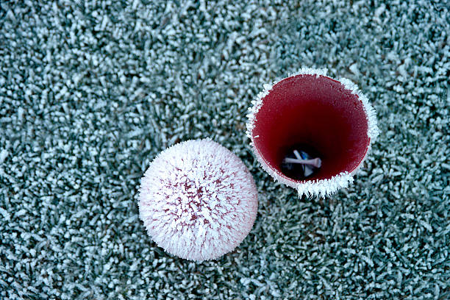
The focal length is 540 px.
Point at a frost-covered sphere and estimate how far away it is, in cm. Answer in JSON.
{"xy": [198, 201], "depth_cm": 48.7}
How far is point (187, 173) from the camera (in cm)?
49.5
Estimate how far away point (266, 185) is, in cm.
62.9
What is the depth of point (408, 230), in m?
0.622
